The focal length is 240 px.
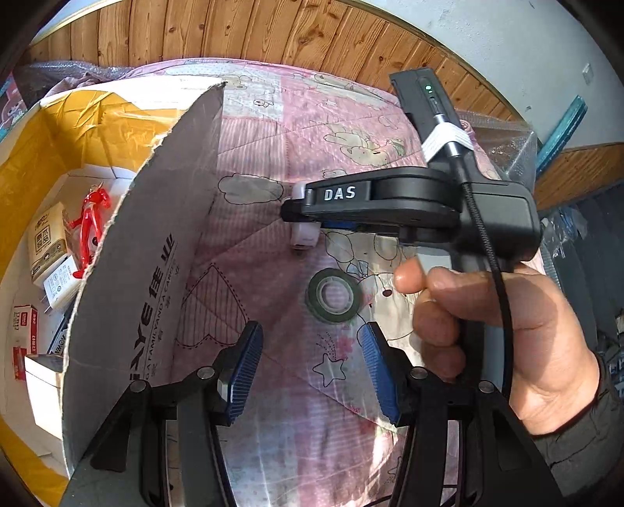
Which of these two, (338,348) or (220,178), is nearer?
(338,348)

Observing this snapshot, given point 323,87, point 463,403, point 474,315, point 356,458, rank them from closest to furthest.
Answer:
point 463,403
point 474,315
point 356,458
point 323,87

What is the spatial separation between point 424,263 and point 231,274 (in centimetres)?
14.5

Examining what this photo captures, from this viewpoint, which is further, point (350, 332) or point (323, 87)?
point (323, 87)

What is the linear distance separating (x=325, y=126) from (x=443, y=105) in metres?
0.280

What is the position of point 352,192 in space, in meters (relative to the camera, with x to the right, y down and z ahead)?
(0.019, -0.034, 0.109)

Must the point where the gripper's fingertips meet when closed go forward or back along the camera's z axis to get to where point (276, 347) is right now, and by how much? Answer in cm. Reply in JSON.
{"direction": "forward", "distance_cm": 4.4}

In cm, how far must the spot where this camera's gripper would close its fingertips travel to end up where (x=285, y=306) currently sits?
6.4

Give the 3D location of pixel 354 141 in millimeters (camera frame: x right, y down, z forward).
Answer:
(67, -193, 337)

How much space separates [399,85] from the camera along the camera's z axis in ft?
0.356

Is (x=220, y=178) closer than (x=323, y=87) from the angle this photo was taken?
Yes

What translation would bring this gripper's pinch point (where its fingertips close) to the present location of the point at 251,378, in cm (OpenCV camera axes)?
(-2.6, 1.5, -3.7)

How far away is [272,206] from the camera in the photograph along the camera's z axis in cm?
23.1

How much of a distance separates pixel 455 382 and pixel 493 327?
3.8 centimetres

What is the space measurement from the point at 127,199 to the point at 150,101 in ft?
0.437

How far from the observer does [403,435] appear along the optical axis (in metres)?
0.165

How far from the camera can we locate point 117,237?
6.0 centimetres

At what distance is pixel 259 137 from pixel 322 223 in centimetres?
16.3

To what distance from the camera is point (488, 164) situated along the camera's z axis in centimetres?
51.0

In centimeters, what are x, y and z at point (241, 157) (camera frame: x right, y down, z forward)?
(-8.1, -12.4, 25.0)

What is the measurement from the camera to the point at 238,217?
21.4cm

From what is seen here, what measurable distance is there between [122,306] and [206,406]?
47 millimetres

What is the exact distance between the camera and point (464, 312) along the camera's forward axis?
9.7 centimetres

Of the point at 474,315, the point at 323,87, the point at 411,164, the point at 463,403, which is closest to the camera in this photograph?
the point at 463,403

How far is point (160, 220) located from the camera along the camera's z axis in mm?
93

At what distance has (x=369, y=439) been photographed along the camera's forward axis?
0.519 feet

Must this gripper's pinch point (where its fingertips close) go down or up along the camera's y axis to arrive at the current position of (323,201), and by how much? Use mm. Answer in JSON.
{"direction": "up", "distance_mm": 67}
